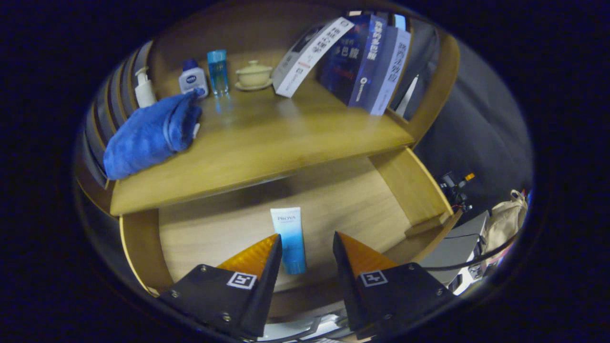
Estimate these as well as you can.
Estimate the distance from the camera to the spot at pixel column 187, row 215. I need it in cm. No need to be exact.
Answer: 21 cm
closer one? the spot at pixel column 360, row 116 / the spot at pixel column 328, row 136
Answer: the spot at pixel column 328, row 136
Given the spot at pixel column 360, row 234 and the spot at pixel column 350, row 194, return the one farther from the camera.
Answer: the spot at pixel column 350, row 194
Judging from the image, how far is the spot at pixel column 328, row 136 from the spot at pixel column 187, row 215? I need it in cm. No need to be exact.
Answer: 28 cm
